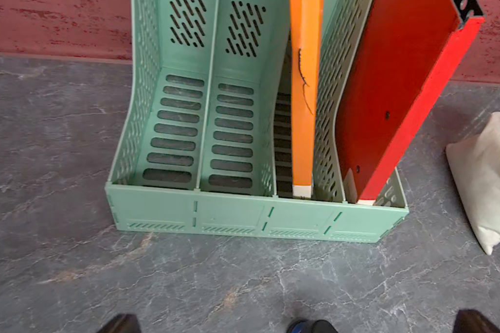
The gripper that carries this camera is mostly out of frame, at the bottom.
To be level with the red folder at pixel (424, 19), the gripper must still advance 19.2 cm.
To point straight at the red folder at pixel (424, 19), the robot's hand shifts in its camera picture up.
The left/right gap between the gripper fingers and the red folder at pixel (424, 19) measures 9.5 cm to the right.
